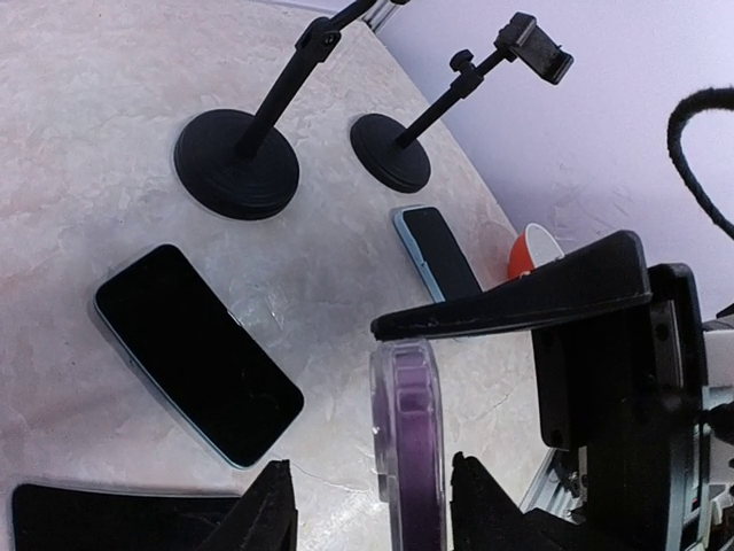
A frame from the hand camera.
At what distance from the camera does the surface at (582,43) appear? Looking through the camera, the surface at (582,43) is about 495 millimetres away.
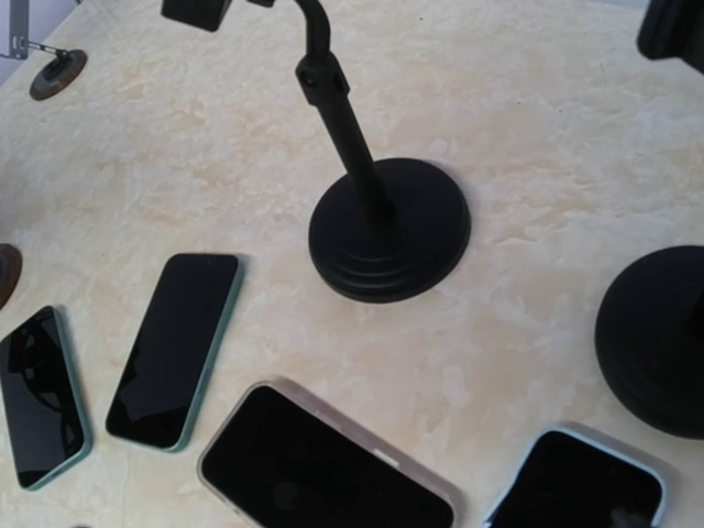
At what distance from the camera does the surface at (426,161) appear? Looking through the camera, the surface at (426,161) is about 410 millimetres away.
